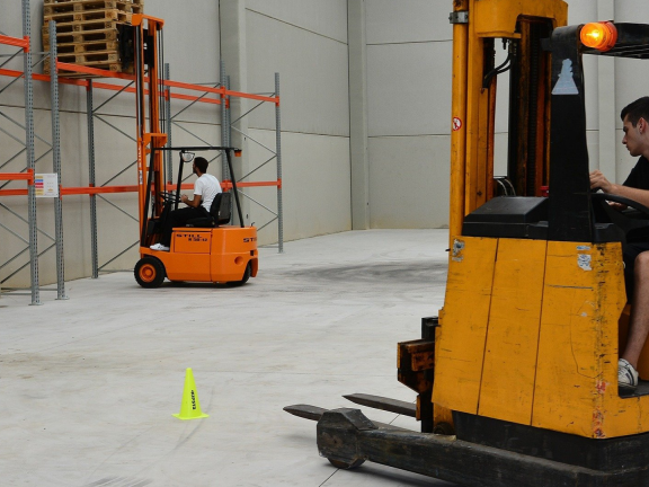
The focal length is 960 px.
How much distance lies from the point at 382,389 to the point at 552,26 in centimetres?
306

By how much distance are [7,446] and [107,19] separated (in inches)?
357

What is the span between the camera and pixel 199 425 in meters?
5.95

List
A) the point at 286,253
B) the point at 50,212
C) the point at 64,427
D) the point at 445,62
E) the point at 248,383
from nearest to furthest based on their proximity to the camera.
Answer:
the point at 64,427 → the point at 248,383 → the point at 50,212 → the point at 286,253 → the point at 445,62

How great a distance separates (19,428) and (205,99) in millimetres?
12588

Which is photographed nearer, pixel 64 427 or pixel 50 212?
pixel 64 427

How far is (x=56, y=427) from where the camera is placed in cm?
596

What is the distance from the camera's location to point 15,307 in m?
11.6

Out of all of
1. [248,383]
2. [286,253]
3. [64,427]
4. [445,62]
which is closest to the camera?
[64,427]

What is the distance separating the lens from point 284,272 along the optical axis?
15.4m

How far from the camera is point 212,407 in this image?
6.40 metres

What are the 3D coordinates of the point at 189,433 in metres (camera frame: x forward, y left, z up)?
(5.77, 0.80, -1.13)

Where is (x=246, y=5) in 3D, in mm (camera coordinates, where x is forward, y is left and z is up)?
(20260, 1642, 5002)

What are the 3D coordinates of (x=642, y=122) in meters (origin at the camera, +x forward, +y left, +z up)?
(4.22, -1.41, 0.53)

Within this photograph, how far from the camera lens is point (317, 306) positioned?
11.3 m

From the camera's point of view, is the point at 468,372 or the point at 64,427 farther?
the point at 64,427

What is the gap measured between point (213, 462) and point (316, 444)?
64 cm

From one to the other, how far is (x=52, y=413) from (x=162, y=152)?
912 centimetres

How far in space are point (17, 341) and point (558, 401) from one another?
6.51m

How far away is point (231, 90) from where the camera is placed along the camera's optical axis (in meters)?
19.5

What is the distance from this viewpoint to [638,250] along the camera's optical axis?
4181mm

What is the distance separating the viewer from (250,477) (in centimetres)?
490
